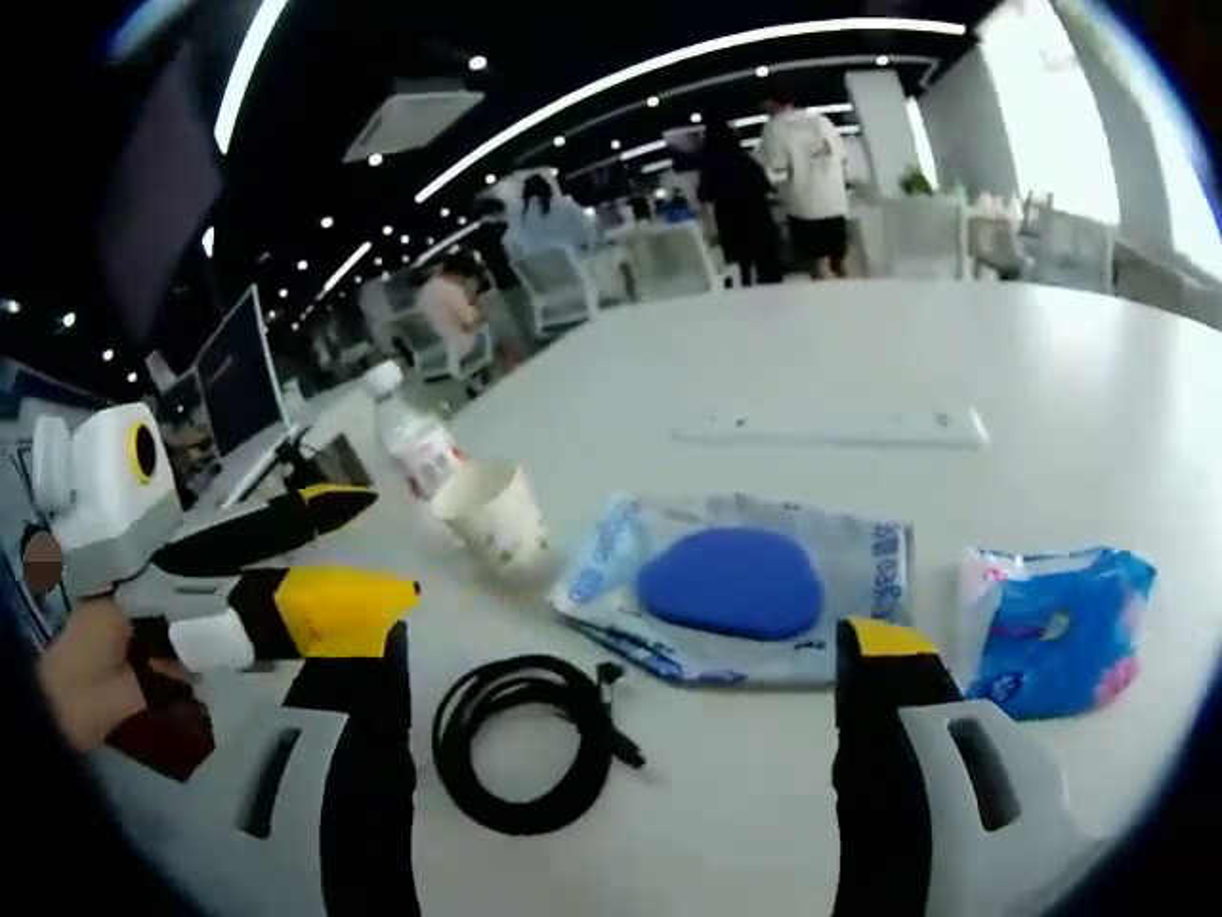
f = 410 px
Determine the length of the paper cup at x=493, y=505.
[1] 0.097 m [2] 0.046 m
[1] 0.097 m

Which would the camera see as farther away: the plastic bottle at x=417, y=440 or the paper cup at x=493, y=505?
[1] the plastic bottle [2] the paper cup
[1] the plastic bottle

